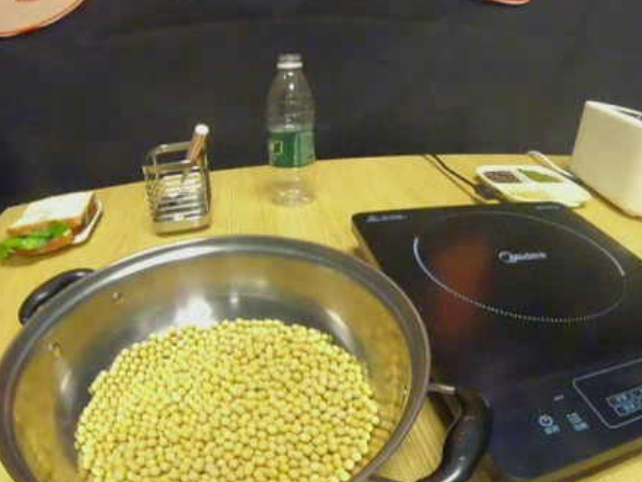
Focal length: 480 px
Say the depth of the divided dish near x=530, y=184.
25.5 in.
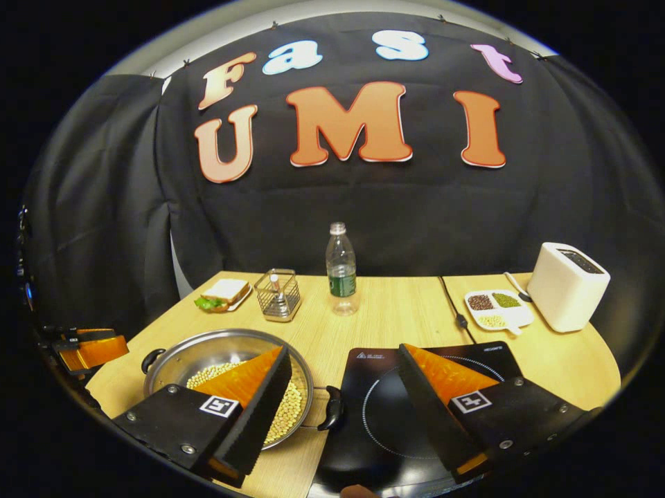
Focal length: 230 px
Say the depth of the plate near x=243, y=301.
22.0 in.
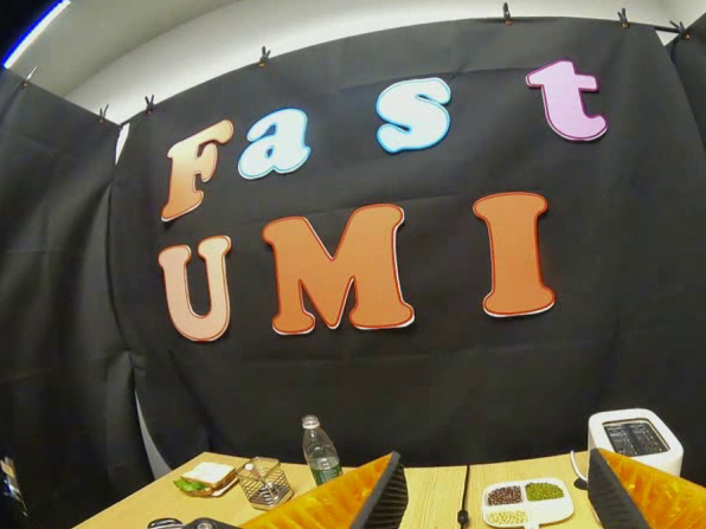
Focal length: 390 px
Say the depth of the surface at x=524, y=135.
30.5 in.
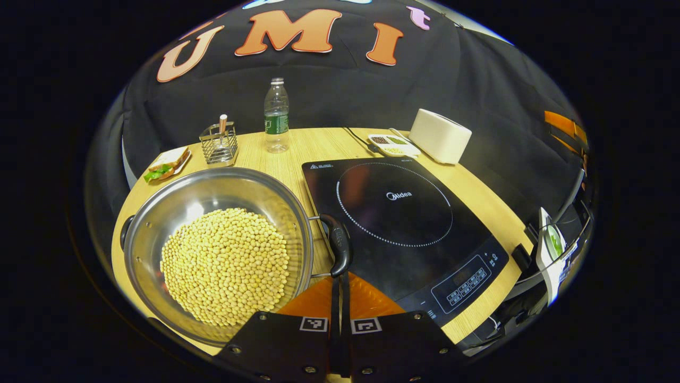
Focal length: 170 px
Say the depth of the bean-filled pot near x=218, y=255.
6.5 in.
